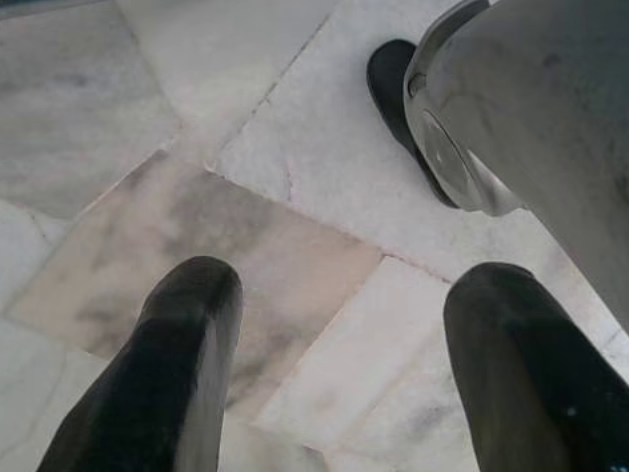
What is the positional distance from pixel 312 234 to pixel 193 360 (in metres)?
0.550

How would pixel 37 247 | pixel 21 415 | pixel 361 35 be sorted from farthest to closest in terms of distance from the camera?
pixel 21 415
pixel 37 247
pixel 361 35

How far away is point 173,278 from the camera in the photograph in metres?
0.094

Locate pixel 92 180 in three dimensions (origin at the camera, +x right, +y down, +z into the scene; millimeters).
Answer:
(-251, -62, 606)

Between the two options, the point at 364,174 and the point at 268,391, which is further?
the point at 268,391

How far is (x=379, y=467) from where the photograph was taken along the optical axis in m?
0.706

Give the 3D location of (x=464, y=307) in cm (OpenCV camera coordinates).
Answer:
(2.6, 1.2, 9.3)

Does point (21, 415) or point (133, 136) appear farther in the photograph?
point (21, 415)

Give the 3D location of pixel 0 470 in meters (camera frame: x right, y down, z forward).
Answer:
(-0.463, 0.345, 0.757)

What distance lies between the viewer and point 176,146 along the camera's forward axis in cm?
59.4

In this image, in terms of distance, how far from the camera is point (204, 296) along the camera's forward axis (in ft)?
0.277

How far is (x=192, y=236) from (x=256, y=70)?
0.652 feet

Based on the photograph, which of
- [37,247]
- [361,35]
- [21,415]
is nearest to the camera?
[361,35]

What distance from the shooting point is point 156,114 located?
58.5 cm

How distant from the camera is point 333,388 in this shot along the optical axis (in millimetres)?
671

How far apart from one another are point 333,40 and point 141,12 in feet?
0.649

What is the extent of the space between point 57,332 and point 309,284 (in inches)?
12.87

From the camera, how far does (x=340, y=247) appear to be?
2.032 feet

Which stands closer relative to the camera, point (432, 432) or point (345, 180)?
point (345, 180)

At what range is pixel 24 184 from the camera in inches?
23.96

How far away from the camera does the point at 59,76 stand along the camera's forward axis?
573 mm

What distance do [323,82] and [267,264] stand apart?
0.697 ft

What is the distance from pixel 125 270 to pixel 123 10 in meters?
0.284
